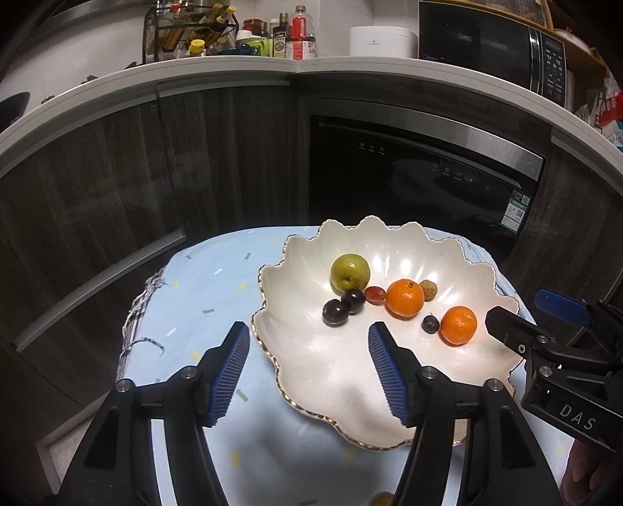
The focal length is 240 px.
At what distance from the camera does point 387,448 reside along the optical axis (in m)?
0.11

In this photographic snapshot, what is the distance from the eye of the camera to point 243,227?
0.66 metres

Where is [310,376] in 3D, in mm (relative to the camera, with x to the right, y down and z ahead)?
(2, 98, 195)

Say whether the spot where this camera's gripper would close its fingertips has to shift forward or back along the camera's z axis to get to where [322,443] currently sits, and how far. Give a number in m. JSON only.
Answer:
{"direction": "forward", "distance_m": 0.031}

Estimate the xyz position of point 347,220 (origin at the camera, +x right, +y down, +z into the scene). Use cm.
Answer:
(11.4, -13.0, 68.5)

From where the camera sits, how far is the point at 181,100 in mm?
347

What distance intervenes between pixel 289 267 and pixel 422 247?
0.18 metres

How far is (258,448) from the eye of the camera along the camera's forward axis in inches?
6.07

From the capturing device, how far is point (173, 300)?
274mm

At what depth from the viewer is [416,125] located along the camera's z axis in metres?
0.40

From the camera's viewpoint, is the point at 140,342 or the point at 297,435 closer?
the point at 297,435

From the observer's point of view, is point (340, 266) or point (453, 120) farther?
point (453, 120)

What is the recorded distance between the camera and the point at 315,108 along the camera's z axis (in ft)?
1.80

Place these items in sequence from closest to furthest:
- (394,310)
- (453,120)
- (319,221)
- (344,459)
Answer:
(344,459)
(394,310)
(453,120)
(319,221)

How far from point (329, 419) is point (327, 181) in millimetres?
630

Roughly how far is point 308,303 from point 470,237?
1.372ft

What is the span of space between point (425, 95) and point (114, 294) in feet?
2.65

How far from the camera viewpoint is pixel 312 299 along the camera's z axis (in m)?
0.27

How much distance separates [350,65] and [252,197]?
1.424ft

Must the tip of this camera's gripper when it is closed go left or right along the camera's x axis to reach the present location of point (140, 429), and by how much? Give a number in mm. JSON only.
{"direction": "left", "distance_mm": 55}

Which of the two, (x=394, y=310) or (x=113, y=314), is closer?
(x=394, y=310)

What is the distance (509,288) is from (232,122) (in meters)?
0.66

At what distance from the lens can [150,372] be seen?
194 mm

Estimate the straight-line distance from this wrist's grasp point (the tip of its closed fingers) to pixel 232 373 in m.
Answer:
0.05

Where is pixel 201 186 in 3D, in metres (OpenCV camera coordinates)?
(-0.248, -0.184, 0.496)

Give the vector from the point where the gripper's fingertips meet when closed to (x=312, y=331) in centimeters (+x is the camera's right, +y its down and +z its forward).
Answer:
(0.4, 3.6, 11.5)

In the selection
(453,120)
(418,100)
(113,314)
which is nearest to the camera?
(453,120)
